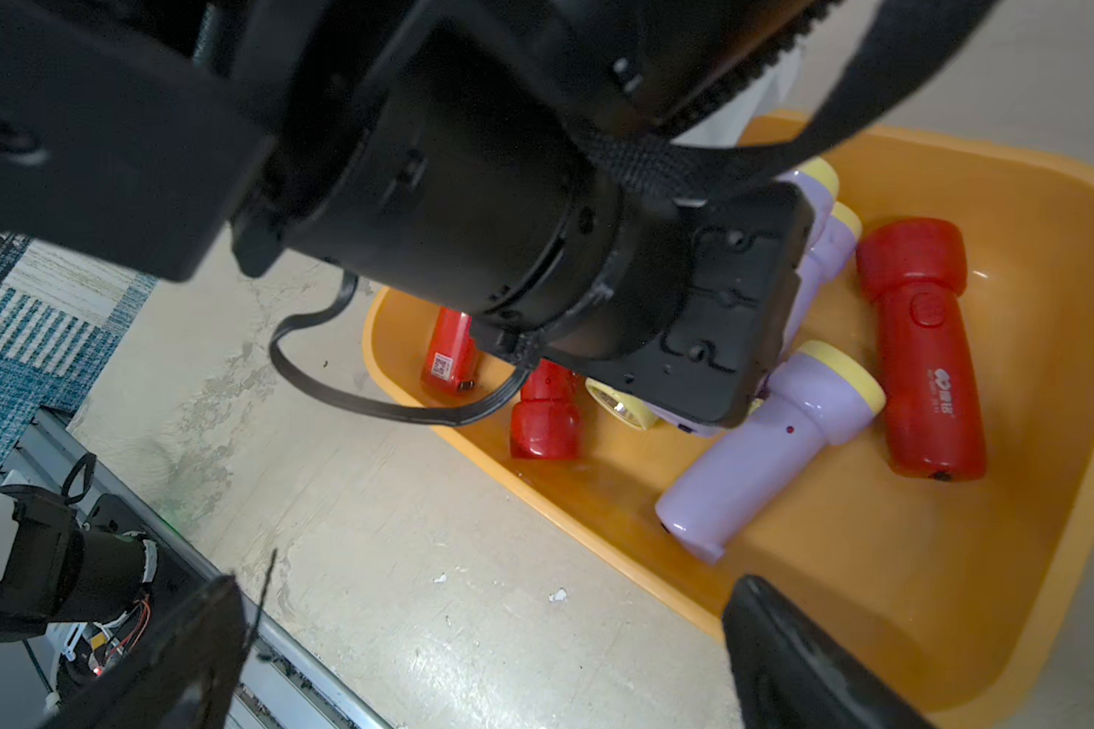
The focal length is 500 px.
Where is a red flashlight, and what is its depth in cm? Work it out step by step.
Pixel: (911, 261)
Opposite edges: (907, 220), (935, 478)
Size in pixels = √((935 - 907)² + (478 - 220)²) = 260 px
Actual size ≈ 12.5 cm
Depth = focal length · actual size / size in pixels = 500 · 12.5 / 260 = 24.0 cm
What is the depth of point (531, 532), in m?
0.323
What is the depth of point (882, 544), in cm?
25.2
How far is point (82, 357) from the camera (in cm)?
64.7
